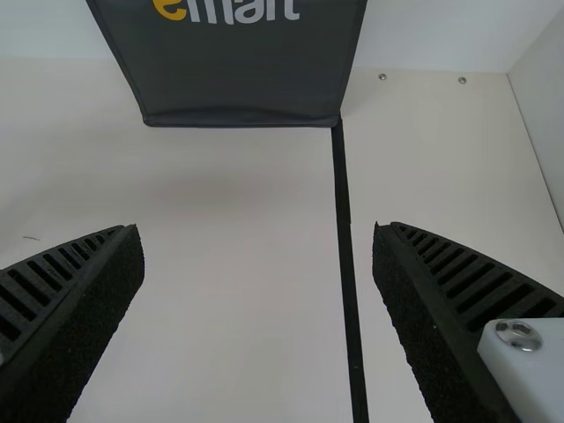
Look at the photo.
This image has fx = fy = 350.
What depth would a depth sensor at the camera report for the spot at pixel (172, 34)?
1. 0.378 metres
2. 0.746 metres
3. 1.474 metres
1
how far away is the spot at pixel (213, 138) from the camera in this shot
1. 0.298 metres
2. 0.520 metres
3. 0.907 metres
4. 0.171 metres
2
The spot at pixel (128, 318) vs the spot at pixel (324, 196), which is nearer the lens?
1. the spot at pixel (128, 318)
2. the spot at pixel (324, 196)
1
Estimate how far from the lens the spot at pixel (269, 43) is.
1. 0.236 metres
2. 0.389 metres
3. 0.143 metres
4. 0.642 metres
2
At what distance from the camera does the spot at pixel (350, 248) appear?
1. 0.455 metres
2. 0.243 metres
1
What distance is the spot at pixel (219, 142) from the camera at?
1. 0.858 metres
2. 1.422 metres
3. 0.517 metres
4. 2.357 metres
3
